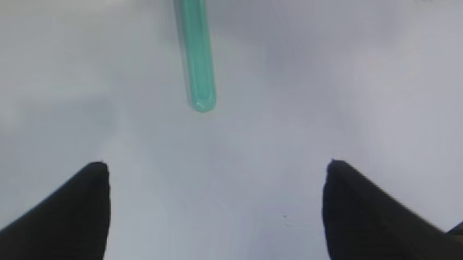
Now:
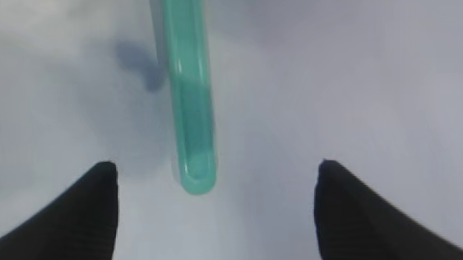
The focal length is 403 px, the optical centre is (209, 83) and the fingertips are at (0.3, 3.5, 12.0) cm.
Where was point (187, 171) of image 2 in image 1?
[197, 93]
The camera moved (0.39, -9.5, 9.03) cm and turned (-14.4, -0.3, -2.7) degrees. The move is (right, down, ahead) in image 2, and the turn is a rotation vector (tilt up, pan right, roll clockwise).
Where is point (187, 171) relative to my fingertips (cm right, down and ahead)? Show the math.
Match in image 1: (197, 93)
Lens distortion: small
Without the rotation = (197, 93) rotated by (14.4, 0.3, 2.7) degrees = (201, -10)
Disparity in y = -10 − 171 = -181 px
Pixels from centre = -10 − 83 = -93 px
Depth = (focal length × move down − pixels from centre × move ahead) / disparity = (403 × (-9.5) − (-93) × 9.03) / (-181) = (-3828.5 − (-839.79)) / (-181) = -2988.71 / (-181) = 16.5 cm
Right of the camera = (x − centre x) × depth / focal length = (187 − 209) × 16.5 / 403 = -0.9 cm
Down from the camera = (y − centre y) × depth / focal length = (171 − 83) × 16.5 / 403 = 3.6 cm
From the fingertips = (right, down, depth) − fingertips = (-0.9, 3.6, 16.5) − (0.3, 3.5, 12.0) = (-1.2, 0.1, 4.5) cm
Would the fingertips close on that exact spot? no
